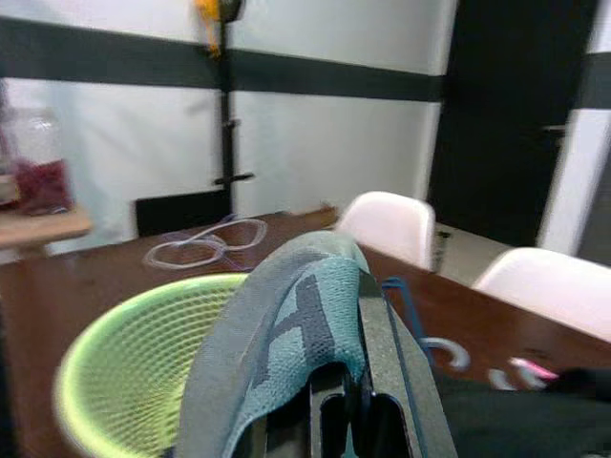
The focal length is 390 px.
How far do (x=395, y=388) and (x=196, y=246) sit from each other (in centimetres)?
80.8

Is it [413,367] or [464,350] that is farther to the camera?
[464,350]

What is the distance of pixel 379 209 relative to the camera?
1.039 metres

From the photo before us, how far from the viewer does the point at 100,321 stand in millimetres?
383

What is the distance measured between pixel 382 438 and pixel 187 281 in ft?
1.398

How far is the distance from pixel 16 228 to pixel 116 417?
750 millimetres

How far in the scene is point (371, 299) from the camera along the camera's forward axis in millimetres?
86

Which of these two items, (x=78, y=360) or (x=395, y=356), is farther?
(x=78, y=360)

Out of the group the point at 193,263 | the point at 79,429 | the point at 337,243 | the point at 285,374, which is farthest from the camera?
the point at 193,263

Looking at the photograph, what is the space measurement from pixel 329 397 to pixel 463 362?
482 mm

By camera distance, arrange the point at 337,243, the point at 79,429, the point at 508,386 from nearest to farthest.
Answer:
1. the point at 337,243
2. the point at 79,429
3. the point at 508,386

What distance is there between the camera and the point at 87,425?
292 mm

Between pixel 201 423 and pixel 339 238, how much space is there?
0.224 feet

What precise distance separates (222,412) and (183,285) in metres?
0.402

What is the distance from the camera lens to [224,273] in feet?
2.365

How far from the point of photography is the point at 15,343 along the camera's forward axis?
0.490 metres

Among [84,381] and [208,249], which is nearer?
[84,381]

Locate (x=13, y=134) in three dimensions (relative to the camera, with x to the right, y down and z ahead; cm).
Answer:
(-71.7, -22.3, 94.7)

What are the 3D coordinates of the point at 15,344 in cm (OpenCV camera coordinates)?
(-36.7, 15.5, 48.8)

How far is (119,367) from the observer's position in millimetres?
382

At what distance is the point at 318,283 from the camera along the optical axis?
8.0cm

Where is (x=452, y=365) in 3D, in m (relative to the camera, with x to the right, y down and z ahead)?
(0.185, 0.177, 0.472)

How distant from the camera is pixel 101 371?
1.180 ft
